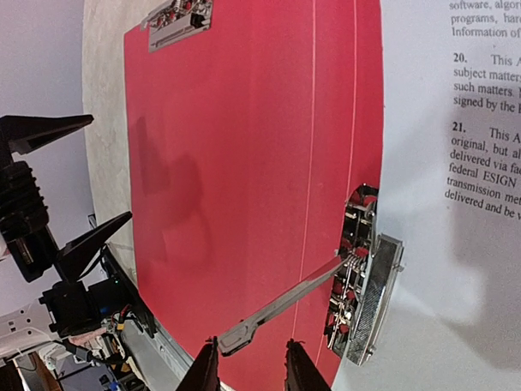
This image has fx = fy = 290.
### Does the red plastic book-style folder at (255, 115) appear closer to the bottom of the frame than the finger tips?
no

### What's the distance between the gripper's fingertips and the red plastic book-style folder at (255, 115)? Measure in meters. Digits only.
0.115

